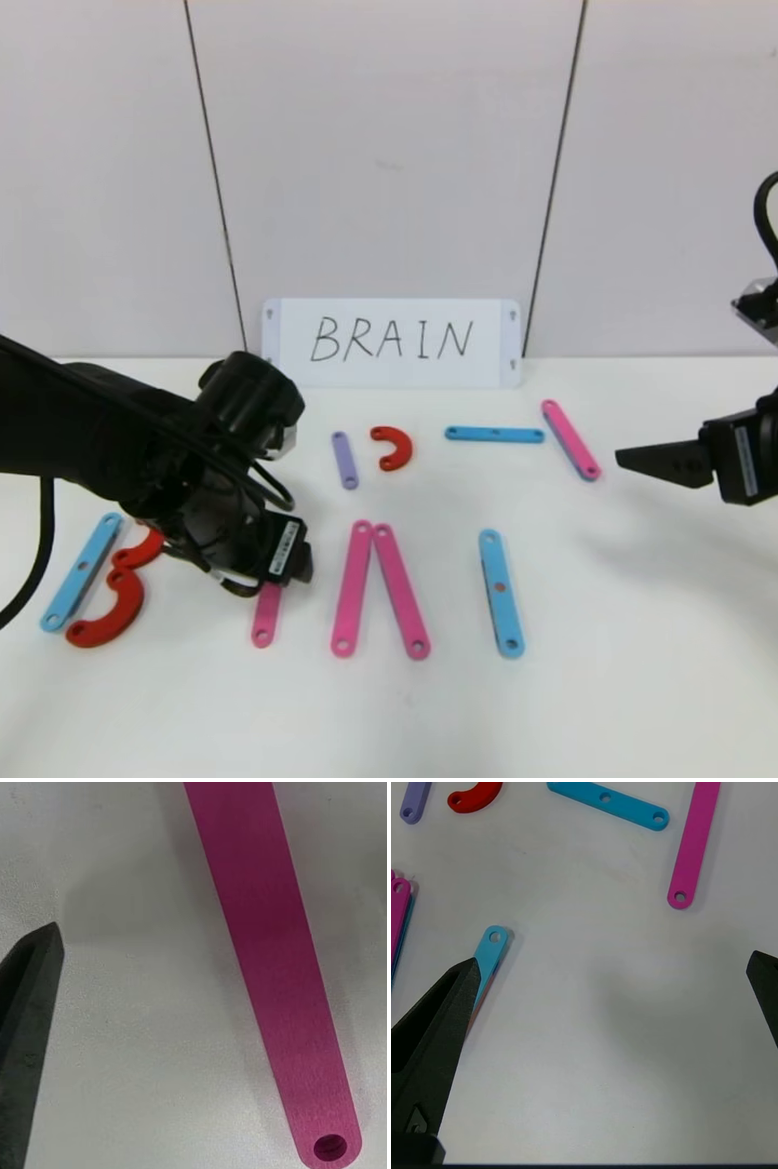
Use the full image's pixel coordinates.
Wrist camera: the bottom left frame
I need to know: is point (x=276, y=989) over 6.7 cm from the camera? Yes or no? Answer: yes
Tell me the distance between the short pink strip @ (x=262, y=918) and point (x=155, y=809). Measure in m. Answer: 0.03 m
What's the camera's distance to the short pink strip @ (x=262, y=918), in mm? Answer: 123 mm
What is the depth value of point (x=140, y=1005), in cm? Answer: 14 cm
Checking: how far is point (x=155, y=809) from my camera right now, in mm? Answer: 120 mm
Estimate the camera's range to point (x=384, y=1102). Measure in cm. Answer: 15 cm
